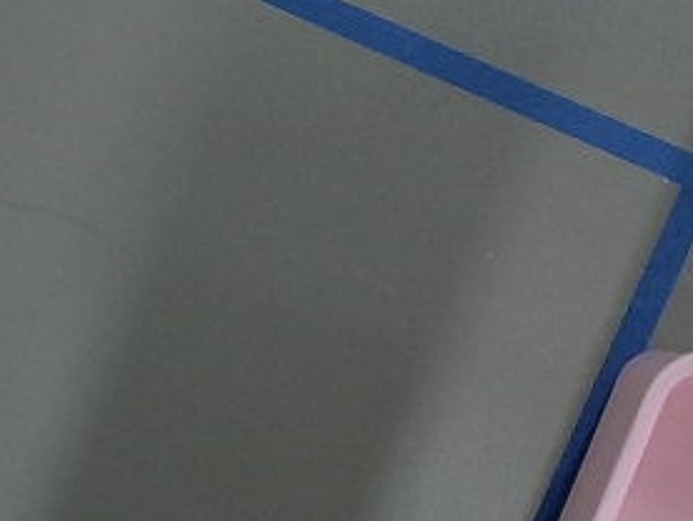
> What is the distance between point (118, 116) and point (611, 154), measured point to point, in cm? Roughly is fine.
15
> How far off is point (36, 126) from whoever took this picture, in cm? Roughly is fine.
36
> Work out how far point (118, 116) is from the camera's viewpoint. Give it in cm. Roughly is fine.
36
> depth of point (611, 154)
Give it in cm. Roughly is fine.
34
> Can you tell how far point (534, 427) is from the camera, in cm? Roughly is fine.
35
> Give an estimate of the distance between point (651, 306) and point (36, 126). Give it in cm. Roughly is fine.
20
